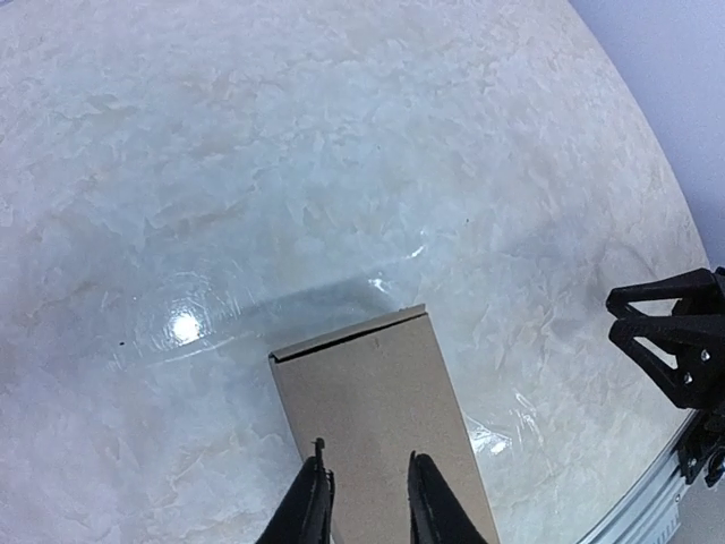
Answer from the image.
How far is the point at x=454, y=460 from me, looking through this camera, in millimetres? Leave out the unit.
210
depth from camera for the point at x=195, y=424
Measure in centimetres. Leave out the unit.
22.0
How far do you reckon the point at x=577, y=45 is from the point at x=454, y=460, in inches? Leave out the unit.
21.7
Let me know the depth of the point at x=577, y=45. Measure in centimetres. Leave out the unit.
44.8
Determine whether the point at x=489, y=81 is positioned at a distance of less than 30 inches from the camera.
yes
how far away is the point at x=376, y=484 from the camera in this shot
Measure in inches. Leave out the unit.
7.6
